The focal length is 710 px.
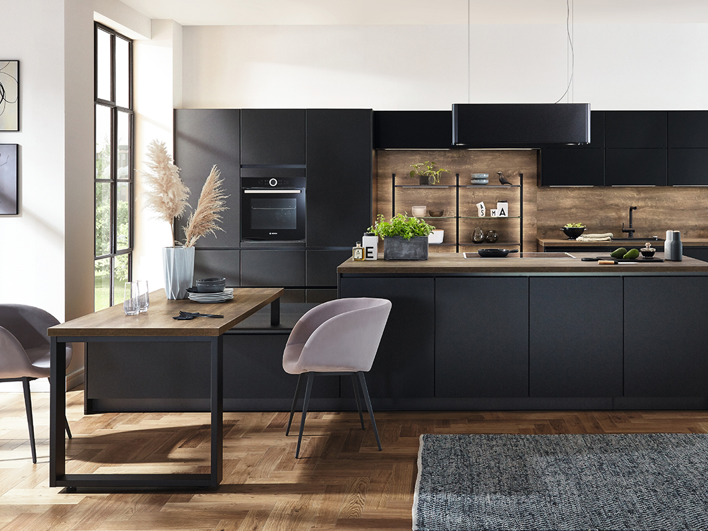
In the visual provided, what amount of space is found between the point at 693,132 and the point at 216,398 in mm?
5554

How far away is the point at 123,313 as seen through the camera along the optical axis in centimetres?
363

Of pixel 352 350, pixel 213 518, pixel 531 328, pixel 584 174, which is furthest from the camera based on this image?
pixel 584 174

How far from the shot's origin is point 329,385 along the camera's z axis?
4569 millimetres

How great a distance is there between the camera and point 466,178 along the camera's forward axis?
24.0 feet

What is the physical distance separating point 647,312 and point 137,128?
16.1 feet

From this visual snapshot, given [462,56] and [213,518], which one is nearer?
[213,518]

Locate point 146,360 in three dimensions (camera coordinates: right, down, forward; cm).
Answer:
(-127, 59, 452)

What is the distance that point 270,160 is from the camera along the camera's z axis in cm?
670

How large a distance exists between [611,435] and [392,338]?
4.68 ft

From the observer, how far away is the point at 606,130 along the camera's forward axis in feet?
22.3

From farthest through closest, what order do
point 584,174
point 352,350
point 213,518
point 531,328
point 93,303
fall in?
point 584,174 → point 93,303 → point 531,328 → point 352,350 → point 213,518

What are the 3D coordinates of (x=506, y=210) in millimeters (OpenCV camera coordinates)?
(1553, -557, 7157)

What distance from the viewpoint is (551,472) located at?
3367 millimetres

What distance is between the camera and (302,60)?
7.17m

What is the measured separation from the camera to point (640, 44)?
6943 mm

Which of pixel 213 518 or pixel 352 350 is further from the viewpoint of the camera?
pixel 352 350

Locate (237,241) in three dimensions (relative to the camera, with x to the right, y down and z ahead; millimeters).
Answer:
(-1075, -220, 6762)

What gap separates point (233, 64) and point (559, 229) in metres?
3.71

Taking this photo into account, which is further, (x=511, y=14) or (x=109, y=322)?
(x=511, y=14)

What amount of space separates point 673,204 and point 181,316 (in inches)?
220

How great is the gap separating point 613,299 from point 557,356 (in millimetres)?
505

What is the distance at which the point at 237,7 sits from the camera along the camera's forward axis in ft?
21.3
